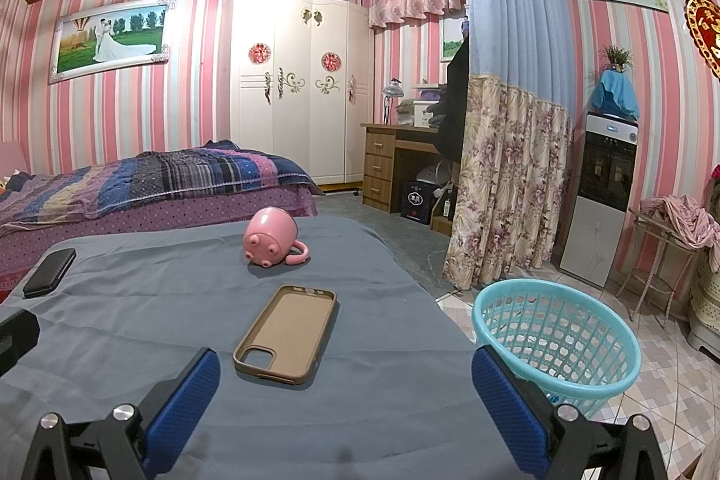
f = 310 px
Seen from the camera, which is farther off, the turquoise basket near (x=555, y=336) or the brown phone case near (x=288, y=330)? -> The turquoise basket.
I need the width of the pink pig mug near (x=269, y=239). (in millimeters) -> 83 millimeters.
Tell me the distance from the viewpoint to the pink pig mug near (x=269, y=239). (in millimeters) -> 433 millimeters.
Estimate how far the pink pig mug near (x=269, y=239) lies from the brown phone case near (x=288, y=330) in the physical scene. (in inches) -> 6.3 inches.
